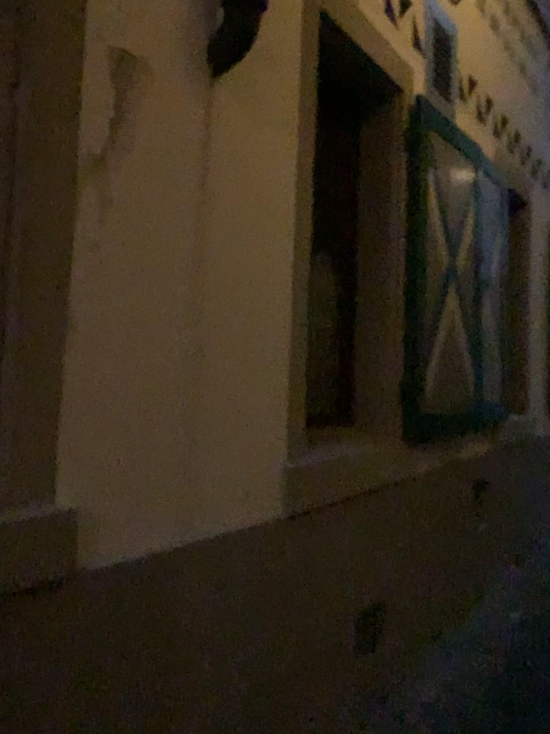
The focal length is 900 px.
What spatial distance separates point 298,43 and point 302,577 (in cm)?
171

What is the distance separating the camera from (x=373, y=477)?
11.4ft

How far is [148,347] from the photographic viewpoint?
213 cm

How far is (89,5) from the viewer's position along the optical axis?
1.87 metres

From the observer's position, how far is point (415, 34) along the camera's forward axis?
397 cm

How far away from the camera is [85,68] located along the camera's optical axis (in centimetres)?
188

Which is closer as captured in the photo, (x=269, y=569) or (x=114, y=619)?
(x=114, y=619)

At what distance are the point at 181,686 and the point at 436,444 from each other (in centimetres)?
224

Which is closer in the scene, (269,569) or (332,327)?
(269,569)

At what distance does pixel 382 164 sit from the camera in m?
3.84

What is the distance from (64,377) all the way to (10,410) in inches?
5.9

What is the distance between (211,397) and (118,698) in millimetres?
764

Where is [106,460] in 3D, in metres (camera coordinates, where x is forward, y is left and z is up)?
(2.01, 0.37, -0.21)

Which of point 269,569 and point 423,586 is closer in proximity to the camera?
point 269,569

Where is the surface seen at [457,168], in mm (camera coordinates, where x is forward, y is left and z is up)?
(4311, -891, 968)

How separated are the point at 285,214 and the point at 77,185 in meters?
0.98

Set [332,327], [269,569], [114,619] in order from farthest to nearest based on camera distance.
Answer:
[332,327]
[269,569]
[114,619]

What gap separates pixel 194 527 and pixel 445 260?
88.4 inches

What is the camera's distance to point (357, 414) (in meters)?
3.85

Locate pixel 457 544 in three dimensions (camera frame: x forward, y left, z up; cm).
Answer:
(465, -93, -90)

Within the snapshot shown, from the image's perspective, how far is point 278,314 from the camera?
274 cm

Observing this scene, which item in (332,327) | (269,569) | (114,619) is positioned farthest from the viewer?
(332,327)

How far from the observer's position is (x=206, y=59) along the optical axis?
2266mm
